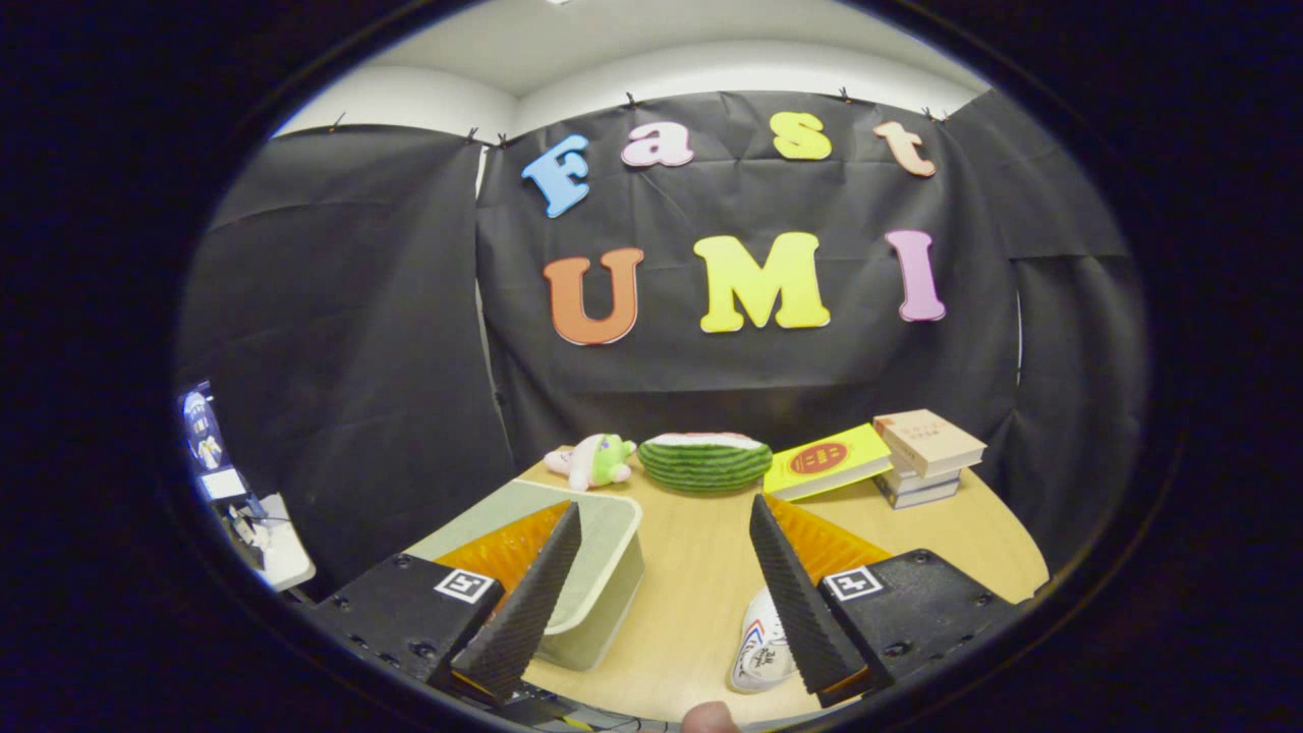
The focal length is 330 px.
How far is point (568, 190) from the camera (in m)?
0.817
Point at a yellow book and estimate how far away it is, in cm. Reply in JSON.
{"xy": [826, 460], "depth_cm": 59.0}
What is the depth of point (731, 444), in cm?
63.8
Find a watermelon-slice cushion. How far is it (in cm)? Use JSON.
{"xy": [704, 460], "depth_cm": 62.3}
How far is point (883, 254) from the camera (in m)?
0.642
